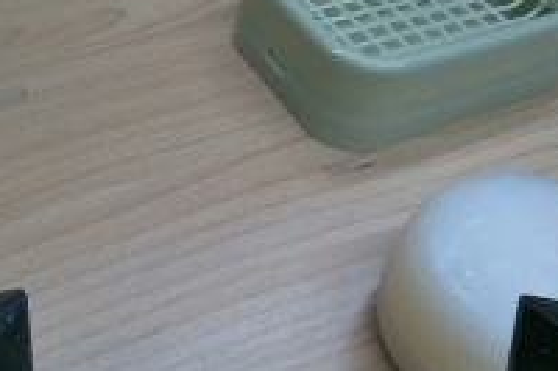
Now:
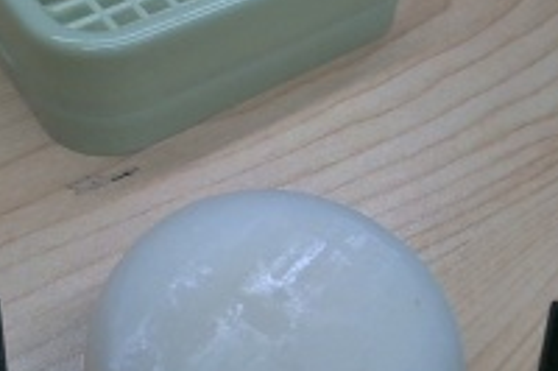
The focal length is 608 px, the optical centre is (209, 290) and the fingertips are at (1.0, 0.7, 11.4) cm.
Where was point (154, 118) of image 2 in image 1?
[392, 126]
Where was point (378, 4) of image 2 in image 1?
out of view
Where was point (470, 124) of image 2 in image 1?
out of view
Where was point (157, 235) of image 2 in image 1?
[449, 195]
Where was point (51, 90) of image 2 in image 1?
[325, 94]
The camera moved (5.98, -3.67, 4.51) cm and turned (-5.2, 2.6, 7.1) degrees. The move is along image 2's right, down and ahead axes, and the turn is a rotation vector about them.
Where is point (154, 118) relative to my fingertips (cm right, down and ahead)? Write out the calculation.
Same point in image 1: (392, 126)
Lens distortion: small
With the camera's turn undone = (392, 126) rotated by (5.2, -2.6, -7.1) degrees = (342, 47)
Parallax in x = 342 − 154 = 188 px
Pixels from centre = 342 − 209 = 133 px
Depth = (focal length × move right − pixels from centre × move ahead) / parallax = (608 × 5.98 − 133 × 4.51) / 188 = (3635.84 − 599.83) / 188 = 3036.01 / 188 = 16.1 cm
Right of the camera = (x − centre x) × depth / focal length = (154 − 209) × 16.1 / 608 = -1.5 cm
Down from the camera = (y − centre y) × depth / focal length = (118 − 290) × 16.1 / 608 = -4.6 cm
Offset = (right, down, depth) − fingertips = (-1.5, -4.6, 16.1) − (1.0, 0.7, 11.4) = (-2.5, -5.3, 4.7) cm
Between the fingers? no
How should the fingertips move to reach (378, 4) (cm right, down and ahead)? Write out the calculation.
Same point in image 1: out of view, so can't triangulate
Depth by eye ≈ 18.0 cm
Right of the camera = (x − centre x) × depth / focal length = (378 − 209) × 18.0 / 608 = 5.0 cm
Down from the camera = (y − centre y) × depth / focal length = (4 − 290) × 18.0 / 608 = -8.5 cm
Offset = (right, down, depth) − fingertips = (5.0, -8.5, 18.0) − (1.0, 0.7, 11.4) = (4.0, -9.2, 6.6) cm
Between the fingers? no
